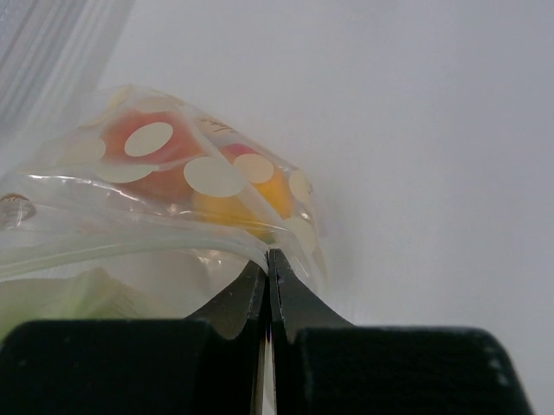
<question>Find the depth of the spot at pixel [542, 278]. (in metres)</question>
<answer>About 0.321 metres from the camera.</answer>
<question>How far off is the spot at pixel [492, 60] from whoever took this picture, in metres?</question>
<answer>0.395 metres, roughly.</answer>
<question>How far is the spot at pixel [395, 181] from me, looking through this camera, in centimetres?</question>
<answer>Maybe 33.5 centimetres.</answer>
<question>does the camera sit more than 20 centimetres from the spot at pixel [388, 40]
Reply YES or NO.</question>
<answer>YES.</answer>
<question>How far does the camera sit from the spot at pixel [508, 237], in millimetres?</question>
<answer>I'd estimate 330 millimetres.</answer>
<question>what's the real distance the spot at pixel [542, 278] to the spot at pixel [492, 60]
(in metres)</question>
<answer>It's about 0.254 metres.</answer>
